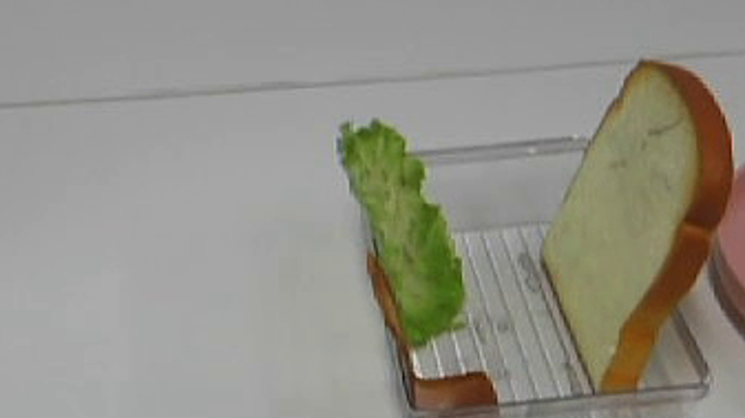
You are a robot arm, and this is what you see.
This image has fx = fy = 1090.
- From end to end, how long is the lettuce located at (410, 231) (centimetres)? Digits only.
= 11.2
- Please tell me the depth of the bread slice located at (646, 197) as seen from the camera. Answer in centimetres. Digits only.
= 48.9
